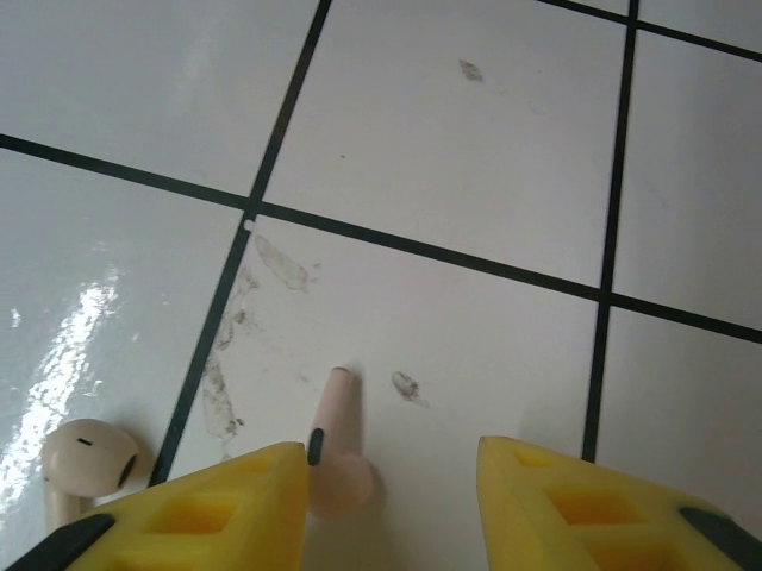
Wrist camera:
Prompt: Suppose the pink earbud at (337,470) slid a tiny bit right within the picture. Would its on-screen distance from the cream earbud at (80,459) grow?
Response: yes

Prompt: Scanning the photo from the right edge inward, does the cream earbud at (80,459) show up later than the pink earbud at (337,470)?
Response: yes

